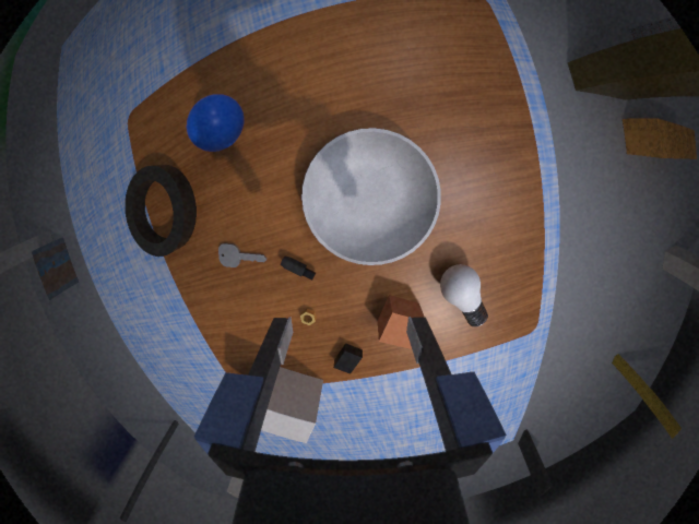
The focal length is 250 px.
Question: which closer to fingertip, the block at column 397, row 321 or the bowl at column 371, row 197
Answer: the block

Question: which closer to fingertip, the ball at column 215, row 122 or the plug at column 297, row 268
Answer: the plug

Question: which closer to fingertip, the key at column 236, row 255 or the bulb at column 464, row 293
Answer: the bulb

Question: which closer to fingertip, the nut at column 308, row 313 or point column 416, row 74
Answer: the nut at column 308, row 313

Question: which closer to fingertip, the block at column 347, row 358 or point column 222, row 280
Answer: the block at column 347, row 358

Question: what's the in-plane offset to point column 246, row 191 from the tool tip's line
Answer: 10.7 cm to the left, 7.7 cm up

